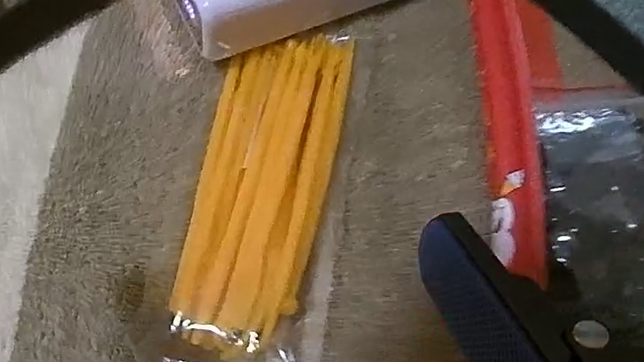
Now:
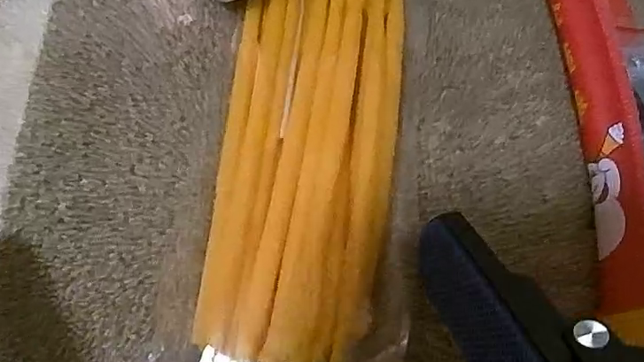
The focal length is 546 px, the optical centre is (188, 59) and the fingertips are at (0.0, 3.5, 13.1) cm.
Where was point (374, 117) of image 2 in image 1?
[315, 156]
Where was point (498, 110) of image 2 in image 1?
[421, 153]
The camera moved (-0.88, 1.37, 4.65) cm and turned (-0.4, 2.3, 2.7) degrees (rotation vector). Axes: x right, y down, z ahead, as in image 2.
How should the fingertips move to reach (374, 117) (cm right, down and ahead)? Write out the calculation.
Match in image 1: (315, 156)
Lens distortion: small
Corrected for the turn = (315, 156) rotated by (0.4, -2.3, -2.7) degrees = (296, 146)
Parallax in x = 296 − 374 = -78 px
Pixels from centre = 296 − 188 = 108 px
Depth = (focal length × move right − pixels from centre × move ahead) / parallax = (546 × (-0.88) − 108 × 4.65) / (-78) = (-480.48 − 502.2) / (-78) = -982.68 / (-78) = 12.6 cm
Right of the camera ≈ 4.5 cm
Down from the camera ≈ 1.4 cm
From the fingertips = (right, down, depth) − fingertips = (4.5, 1.4, 12.6) − (0.0, 3.5, 13.1) = (4.5, -2.1, -0.5) cm
Is that point where the fingertips would close? no
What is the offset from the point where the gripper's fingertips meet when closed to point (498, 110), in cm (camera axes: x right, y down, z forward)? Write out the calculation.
Match in image 1: (421, 153)
Lens distortion: too large to triangulate
Estimated depth ≈ 13.8 cm
Right of the camera ≈ 8.9 cm
Down from the camera ≈ 1.4 cm
From the fingertips = (right, down, depth) − fingertips = (8.9, 1.4, 13.8) − (0.0, 3.5, 13.1) = (8.9, -2.1, 0.7) cm
Is that point where the fingertips would close? no
